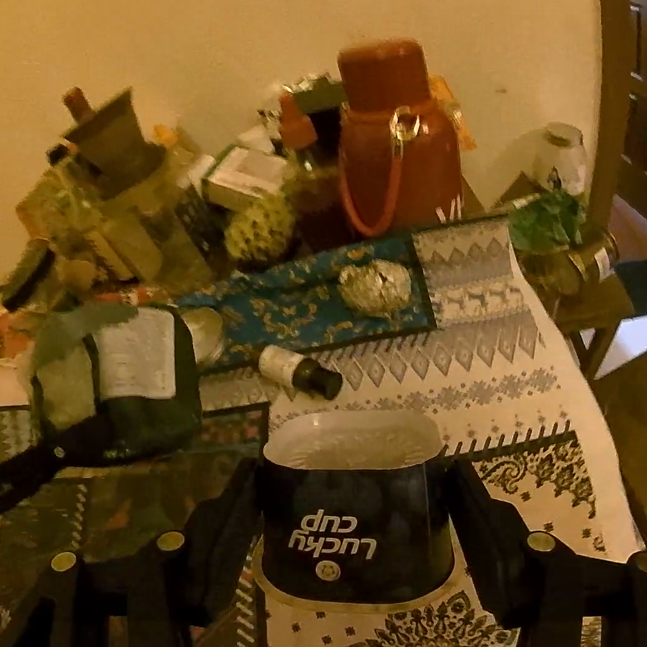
1. For someone standing behind the camera and facing the same way, is the red flask to their left or right of the custard apple?
Right
2. Making a two-panel strip of the custard apple and the crumpled foil ball arranged as they are in the photo, which panel goes on the left, the crumpled foil ball or the custard apple?
The custard apple
